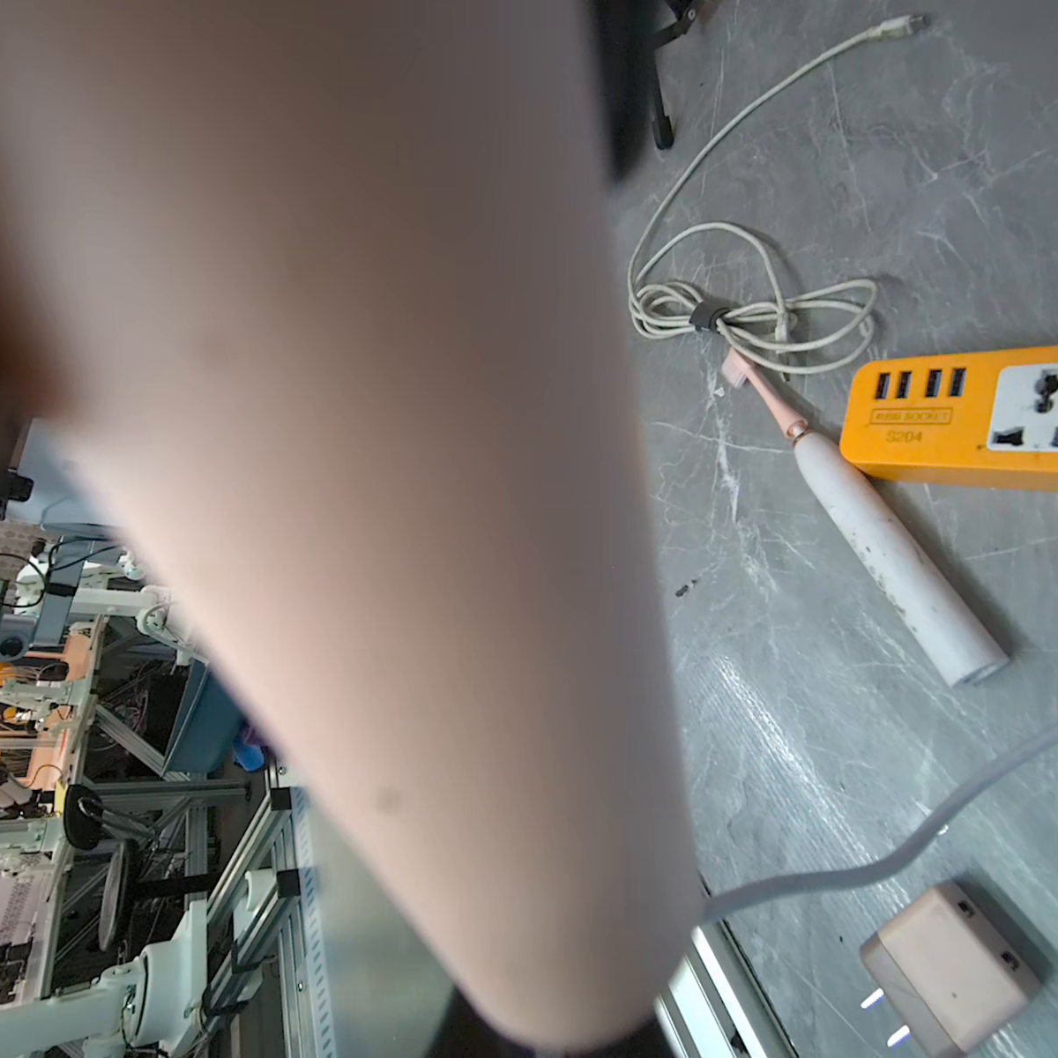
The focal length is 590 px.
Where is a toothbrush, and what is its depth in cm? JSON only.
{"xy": [954, 641], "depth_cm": 25.2}
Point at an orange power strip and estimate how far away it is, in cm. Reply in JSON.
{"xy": [919, 431], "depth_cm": 27.3}
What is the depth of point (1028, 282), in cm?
27.6
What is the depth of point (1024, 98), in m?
0.29
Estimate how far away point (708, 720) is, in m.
0.35
